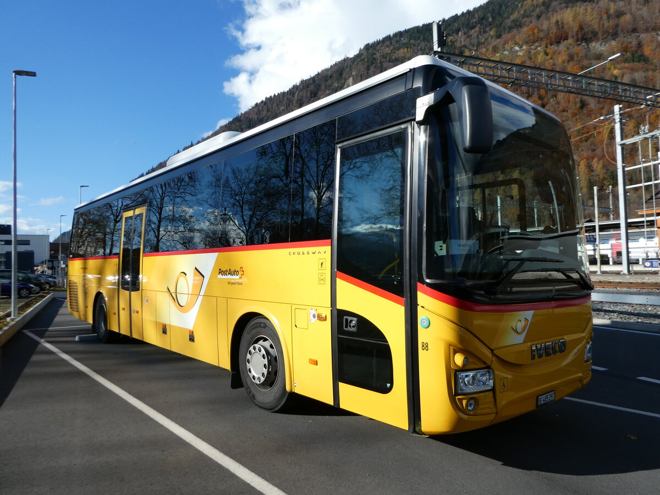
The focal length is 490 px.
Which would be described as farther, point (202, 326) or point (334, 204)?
point (202, 326)

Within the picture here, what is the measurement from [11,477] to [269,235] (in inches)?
124

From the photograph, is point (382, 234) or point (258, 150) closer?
point (382, 234)

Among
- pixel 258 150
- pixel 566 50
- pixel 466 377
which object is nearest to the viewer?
pixel 466 377

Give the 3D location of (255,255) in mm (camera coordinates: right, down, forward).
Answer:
(-860, 92, 5633)

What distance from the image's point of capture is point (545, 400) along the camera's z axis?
4.09 metres

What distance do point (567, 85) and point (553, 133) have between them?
61.6 ft

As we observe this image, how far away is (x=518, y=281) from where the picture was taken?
3.82 meters

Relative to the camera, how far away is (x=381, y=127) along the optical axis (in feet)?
13.9

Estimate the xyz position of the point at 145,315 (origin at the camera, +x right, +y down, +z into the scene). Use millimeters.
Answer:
(-3209, 1191, 8492)

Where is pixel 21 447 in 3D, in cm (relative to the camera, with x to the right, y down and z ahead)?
(-288, 187, 456)

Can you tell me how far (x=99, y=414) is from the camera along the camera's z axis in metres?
5.57

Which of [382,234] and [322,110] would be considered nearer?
[382,234]

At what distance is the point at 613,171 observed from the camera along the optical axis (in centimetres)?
7775

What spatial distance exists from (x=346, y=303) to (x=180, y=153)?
5.55 m

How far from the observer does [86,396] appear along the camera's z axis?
6.36 m

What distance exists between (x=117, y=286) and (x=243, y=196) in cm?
497

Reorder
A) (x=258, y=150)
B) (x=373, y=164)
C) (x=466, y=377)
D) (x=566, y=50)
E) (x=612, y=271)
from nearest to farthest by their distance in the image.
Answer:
(x=466, y=377), (x=373, y=164), (x=258, y=150), (x=612, y=271), (x=566, y=50)

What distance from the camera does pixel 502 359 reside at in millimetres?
3738

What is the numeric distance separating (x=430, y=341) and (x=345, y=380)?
1.06 m

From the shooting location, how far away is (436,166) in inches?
148

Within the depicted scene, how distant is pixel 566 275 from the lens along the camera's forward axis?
14.0 feet

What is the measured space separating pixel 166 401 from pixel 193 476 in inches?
93.8
